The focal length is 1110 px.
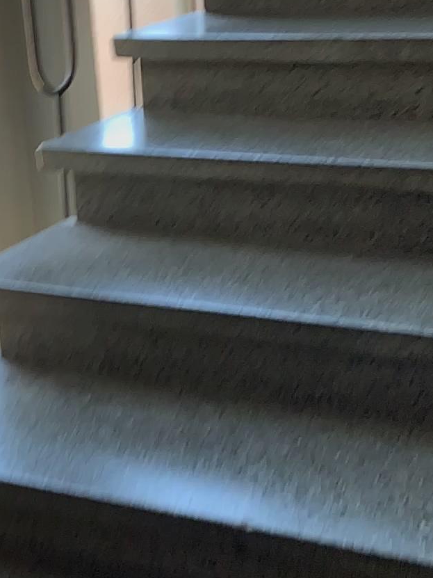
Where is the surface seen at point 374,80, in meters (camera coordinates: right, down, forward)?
(0.29, -0.39, 2.07)

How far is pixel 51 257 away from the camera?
196 cm

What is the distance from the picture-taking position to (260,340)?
5.39 feet

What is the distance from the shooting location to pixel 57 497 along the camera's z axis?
152cm

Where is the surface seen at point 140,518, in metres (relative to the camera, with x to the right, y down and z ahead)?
(-0.10, 0.30, 1.46)

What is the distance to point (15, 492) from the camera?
154 cm

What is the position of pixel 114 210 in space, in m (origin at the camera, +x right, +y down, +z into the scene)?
(-0.19, -0.15, 2.05)

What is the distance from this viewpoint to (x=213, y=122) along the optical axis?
2.21 metres

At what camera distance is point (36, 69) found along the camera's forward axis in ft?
8.34

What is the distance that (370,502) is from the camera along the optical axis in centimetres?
145

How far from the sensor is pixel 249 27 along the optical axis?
7.85 feet

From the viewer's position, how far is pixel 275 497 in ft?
4.81
